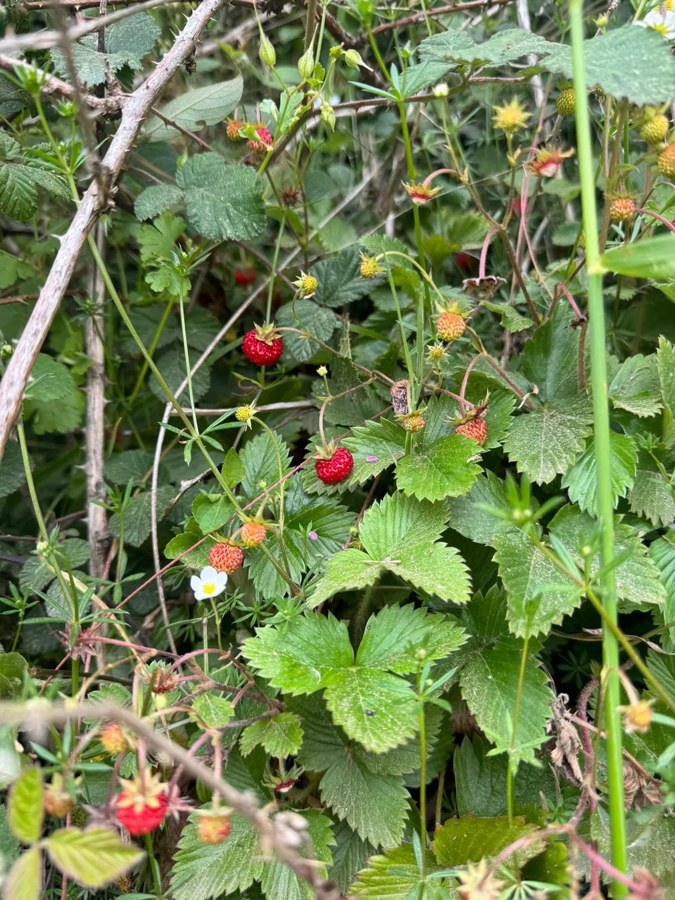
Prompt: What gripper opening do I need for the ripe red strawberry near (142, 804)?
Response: Around 1.1 cm across.

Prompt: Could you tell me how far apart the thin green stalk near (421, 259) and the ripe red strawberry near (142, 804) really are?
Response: Just about 19.1 cm.

